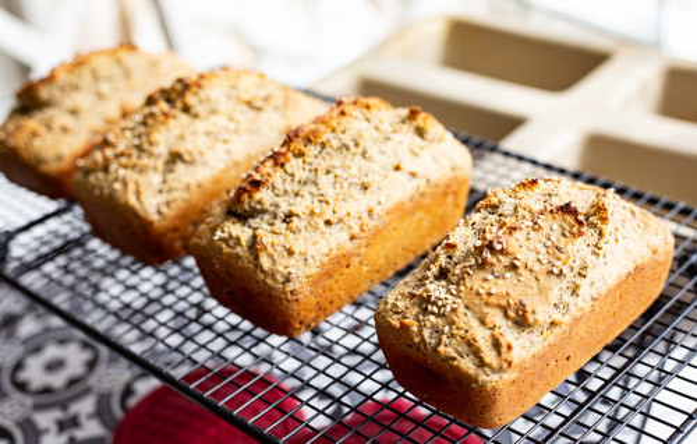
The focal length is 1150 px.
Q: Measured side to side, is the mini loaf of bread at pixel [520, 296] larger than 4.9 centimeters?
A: yes
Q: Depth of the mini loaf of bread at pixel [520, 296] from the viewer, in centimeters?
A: 47.9 centimeters
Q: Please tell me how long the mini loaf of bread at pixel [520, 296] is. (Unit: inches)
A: 5.1 inches
